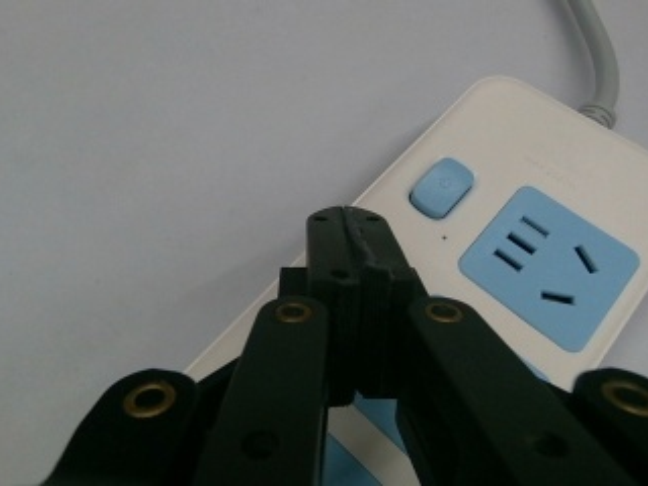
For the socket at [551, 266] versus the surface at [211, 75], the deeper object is the surface at [211, 75].
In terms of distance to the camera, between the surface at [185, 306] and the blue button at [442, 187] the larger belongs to the surface at [185, 306].
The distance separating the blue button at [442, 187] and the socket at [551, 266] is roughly 3.4 centimetres.
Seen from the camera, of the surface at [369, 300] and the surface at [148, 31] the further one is the surface at [148, 31].
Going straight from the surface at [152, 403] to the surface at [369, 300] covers 3.9 centimetres.
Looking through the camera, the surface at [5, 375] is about 13.3 centimetres away.
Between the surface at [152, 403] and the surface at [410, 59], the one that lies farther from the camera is the surface at [410, 59].
